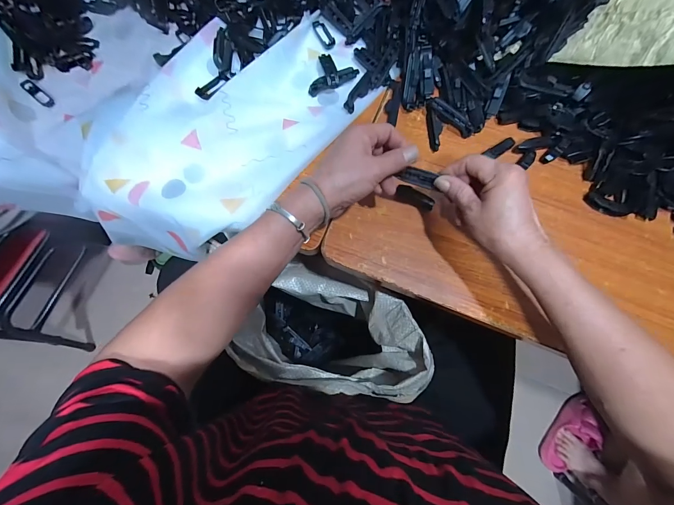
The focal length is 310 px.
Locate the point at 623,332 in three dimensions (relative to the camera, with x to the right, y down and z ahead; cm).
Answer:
(23.9, 6.7, 26.0)

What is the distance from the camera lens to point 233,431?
0.979ft

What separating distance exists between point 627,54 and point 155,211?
59.8 centimetres

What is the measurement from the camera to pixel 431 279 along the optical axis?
0.396 metres

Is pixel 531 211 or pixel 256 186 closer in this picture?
pixel 531 211

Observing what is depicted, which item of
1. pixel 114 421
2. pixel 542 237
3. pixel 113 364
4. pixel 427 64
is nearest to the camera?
pixel 114 421

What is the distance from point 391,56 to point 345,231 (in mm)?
254

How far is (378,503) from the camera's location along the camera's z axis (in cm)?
21.8

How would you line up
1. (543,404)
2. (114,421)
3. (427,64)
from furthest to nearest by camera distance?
(543,404) → (427,64) → (114,421)

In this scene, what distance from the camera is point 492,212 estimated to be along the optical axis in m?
0.301

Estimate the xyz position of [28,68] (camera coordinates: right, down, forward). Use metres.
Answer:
(-0.460, -0.274, 0.466)

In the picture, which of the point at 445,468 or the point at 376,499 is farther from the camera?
the point at 445,468

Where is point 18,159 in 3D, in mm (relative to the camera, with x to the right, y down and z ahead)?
(-430, -126, 421)

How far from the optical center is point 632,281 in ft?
1.274

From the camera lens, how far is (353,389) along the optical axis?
1.381ft

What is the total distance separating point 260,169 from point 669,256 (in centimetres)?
53.8

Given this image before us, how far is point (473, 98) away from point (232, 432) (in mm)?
500

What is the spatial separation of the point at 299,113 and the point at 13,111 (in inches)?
15.41

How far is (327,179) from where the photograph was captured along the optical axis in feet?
0.981

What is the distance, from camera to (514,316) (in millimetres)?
380

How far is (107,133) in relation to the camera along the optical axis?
0.411 metres

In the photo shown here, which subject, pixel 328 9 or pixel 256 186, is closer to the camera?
pixel 256 186

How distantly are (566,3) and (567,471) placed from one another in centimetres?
104.1
